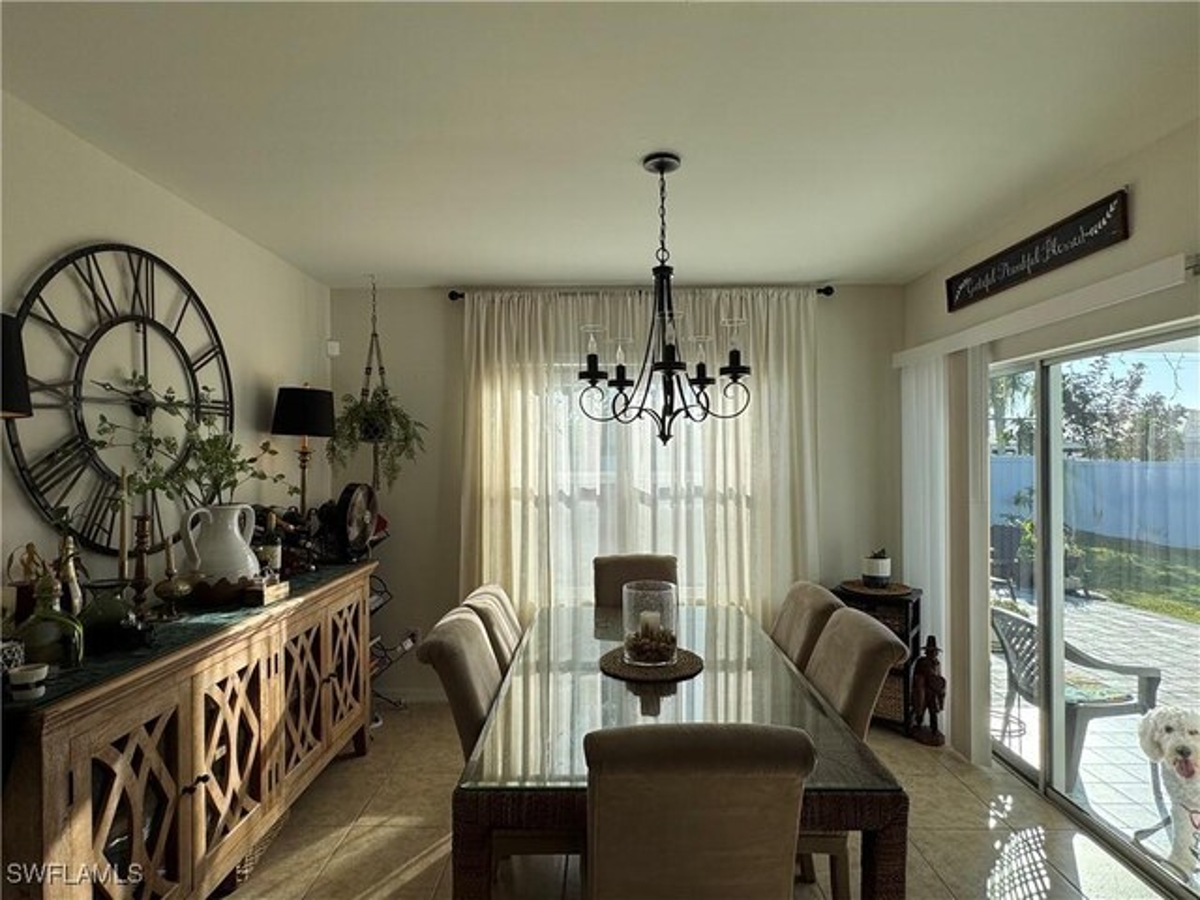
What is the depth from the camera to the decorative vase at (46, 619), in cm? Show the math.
Edge pixels: (49, 573), (49, 664)
Real size across the line of sight: about 23.3 cm
Size in pixels = 664 - 573 = 91 px
Focal length: about 660 px
Distance = focal length * real size / size in pixels = 660 * 23.3 / 91 = 169.0 cm
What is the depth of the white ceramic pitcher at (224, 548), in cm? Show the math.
Edge pixels: (179, 532), (254, 532)
Real size across the line of sight: about 28.0 cm
Size in pixels = 254 - 179 = 75 px
Distance = focal length * real size / size in pixels = 660 * 28.0 / 75 = 246.4 cm
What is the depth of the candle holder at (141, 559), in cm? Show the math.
Edge pixels: (140, 513), (140, 618)
Real size across the line of sight: about 33.8 cm
Size in pixels = 618 - 513 = 105 px
Distance = focal length * real size / size in pixels = 660 * 33.8 / 105 = 212.5 cm
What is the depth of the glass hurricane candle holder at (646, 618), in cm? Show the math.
Edge pixels: (650, 580), (649, 666)
Real size across the line of sight: about 30.7 cm
Size in pixels = sqrt((650 - 649)^2 + (666 - 580)^2) = 86 px
Distance = focal length * real size / size in pixels = 660 * 30.7 / 86 = 235.6 cm
